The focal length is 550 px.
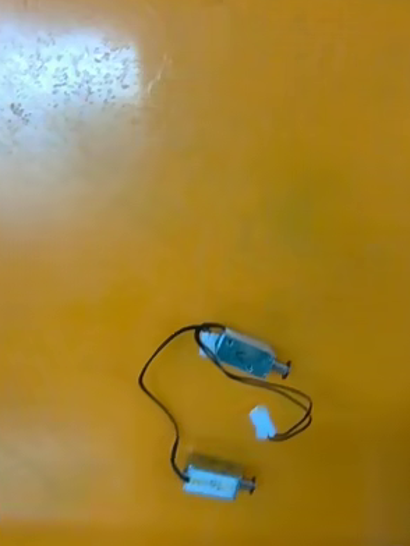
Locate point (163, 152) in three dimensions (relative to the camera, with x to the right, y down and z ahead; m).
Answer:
(-0.014, -0.041, 0.193)

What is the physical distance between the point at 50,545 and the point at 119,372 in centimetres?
8.1

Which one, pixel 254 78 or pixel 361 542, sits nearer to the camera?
pixel 254 78

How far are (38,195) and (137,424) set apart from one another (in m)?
0.092

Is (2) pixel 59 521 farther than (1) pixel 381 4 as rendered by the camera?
Yes

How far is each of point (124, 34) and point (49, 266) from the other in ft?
0.272

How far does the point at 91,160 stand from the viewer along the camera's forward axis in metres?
0.194

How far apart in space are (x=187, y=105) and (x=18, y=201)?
6.7 centimetres

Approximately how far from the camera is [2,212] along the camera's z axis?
0.646ft

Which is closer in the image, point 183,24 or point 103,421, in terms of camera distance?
point 183,24

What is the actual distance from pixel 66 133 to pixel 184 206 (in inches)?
1.85

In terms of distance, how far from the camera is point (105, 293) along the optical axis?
0.201m

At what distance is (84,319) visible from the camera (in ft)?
0.667

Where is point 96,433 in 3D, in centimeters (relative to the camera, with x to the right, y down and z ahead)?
(-4.2, 6.3, 21.1)

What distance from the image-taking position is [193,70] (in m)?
0.188

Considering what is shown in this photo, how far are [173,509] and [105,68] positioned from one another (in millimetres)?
167

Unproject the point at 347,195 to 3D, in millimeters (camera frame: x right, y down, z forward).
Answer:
(51, -27, 195)

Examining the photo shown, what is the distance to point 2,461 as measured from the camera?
213 mm

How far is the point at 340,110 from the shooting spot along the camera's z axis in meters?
0.190

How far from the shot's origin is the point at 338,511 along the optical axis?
0.709ft

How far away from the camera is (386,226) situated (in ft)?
0.645
